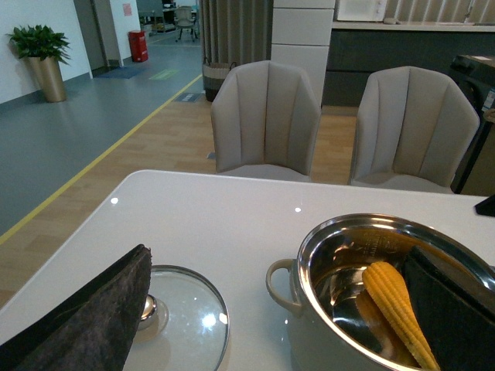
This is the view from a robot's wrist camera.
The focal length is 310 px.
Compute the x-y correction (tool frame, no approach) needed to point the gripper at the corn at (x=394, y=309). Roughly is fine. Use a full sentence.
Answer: The end effector points straight at the corn at (x=394, y=309) after shifting 18 centimeters right and 26 centimeters down.
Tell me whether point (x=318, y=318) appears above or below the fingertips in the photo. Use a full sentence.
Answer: In the photo, point (x=318, y=318) is below the fingertips.
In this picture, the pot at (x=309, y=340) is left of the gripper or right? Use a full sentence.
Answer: To center on the pot at (x=309, y=340), the arm must translate right.
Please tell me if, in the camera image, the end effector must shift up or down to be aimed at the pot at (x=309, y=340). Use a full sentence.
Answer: In the camera picture, the vertical way to aim at the pot at (x=309, y=340) is down.
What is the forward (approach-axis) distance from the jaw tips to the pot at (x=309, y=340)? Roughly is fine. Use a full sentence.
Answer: The approach depth from the fingertips to the pot at (x=309, y=340) is about 13 centimeters.
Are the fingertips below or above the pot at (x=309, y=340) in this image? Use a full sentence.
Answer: The fingertips appear above the pot at (x=309, y=340) in the image.
